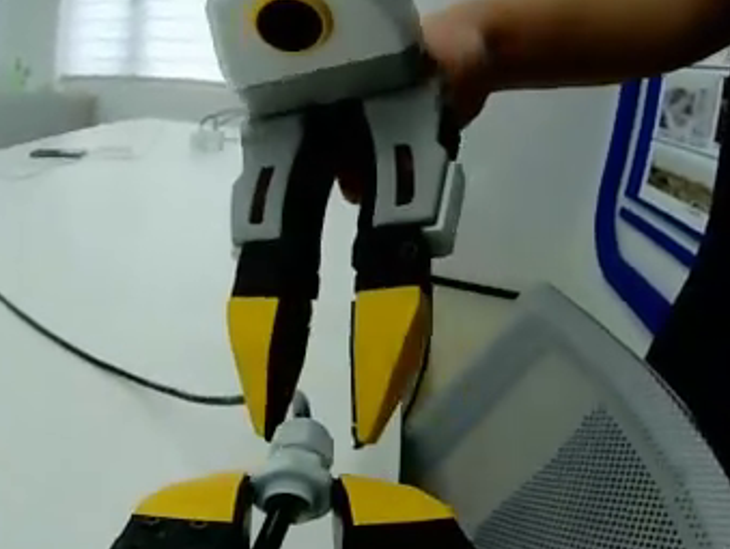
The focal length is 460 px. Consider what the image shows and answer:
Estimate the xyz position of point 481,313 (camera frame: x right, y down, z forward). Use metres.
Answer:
(0.638, 0.208, 2.433)

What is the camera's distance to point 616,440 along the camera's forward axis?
0.719ft

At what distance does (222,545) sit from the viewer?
71 mm

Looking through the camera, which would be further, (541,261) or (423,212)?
(541,261)

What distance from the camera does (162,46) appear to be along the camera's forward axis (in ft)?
7.40

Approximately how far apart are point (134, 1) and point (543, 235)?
2.74m

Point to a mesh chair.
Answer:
(586, 483)

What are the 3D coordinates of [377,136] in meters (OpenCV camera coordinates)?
(0.006, -0.052, 0.169)

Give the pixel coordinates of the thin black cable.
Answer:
(268, 543)

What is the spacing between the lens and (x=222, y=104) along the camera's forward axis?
2365 mm

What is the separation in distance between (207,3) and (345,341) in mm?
393

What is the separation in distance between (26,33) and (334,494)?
3.53 m

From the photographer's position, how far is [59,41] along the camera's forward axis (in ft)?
7.27

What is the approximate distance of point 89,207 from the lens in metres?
0.70

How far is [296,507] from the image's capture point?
11.0cm

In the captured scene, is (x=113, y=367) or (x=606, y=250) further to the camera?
(x=606, y=250)

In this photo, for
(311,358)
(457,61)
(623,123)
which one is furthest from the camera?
(623,123)

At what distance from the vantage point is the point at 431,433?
35.3 cm

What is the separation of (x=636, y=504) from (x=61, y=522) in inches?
13.15
